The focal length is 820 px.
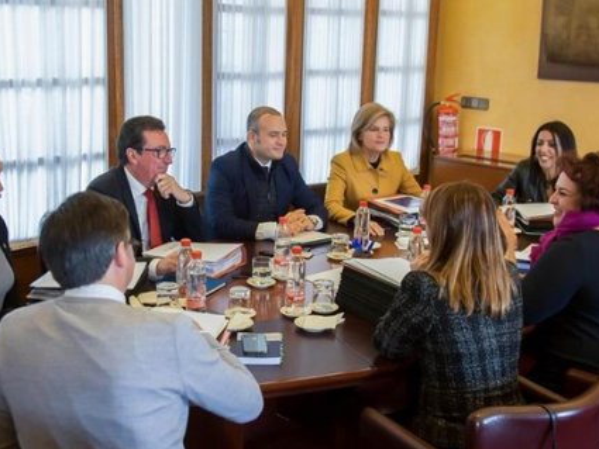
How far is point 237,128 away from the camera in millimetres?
4677

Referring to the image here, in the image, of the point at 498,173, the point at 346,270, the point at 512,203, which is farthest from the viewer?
the point at 498,173

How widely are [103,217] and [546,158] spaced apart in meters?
2.80

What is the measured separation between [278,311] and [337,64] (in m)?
3.13

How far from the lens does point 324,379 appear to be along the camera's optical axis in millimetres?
1936

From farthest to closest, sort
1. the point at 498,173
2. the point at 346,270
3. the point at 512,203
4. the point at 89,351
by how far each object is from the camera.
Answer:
the point at 498,173 → the point at 512,203 → the point at 346,270 → the point at 89,351

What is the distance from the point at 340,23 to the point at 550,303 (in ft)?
10.7

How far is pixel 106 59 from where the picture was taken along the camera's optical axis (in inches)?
155

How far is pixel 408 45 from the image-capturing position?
5.62 meters

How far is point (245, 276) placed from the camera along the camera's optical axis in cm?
270

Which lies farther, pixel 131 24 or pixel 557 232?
pixel 131 24

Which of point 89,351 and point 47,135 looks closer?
point 89,351

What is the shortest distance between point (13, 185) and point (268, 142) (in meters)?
1.18

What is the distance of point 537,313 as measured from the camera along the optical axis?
90.3 inches

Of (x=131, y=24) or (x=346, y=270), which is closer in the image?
(x=346, y=270)

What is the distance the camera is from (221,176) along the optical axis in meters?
3.47

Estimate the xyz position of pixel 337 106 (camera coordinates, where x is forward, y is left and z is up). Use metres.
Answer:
(5.28, -0.25, 0.77)

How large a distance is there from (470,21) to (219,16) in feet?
6.96

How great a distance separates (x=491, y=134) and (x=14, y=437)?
4.65 metres

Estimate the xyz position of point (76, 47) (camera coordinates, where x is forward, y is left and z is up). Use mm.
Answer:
(3804, 1027, 820)

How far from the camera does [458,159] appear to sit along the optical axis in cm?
544

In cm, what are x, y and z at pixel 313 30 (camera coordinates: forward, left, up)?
(498, -9, 119)

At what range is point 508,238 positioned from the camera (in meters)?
2.59
